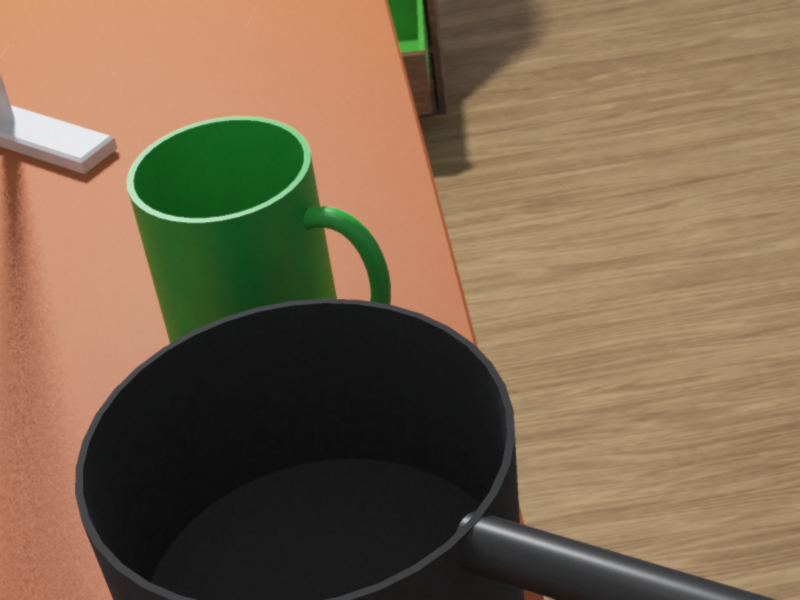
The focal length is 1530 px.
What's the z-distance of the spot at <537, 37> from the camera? The z-distance from the camera to the spot at <537, 37> is 278.1 centimeters.
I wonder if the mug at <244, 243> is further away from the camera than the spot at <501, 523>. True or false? True.
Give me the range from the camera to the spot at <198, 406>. The distance between the lens and the spot at <198, 406> is 66.3 centimeters.
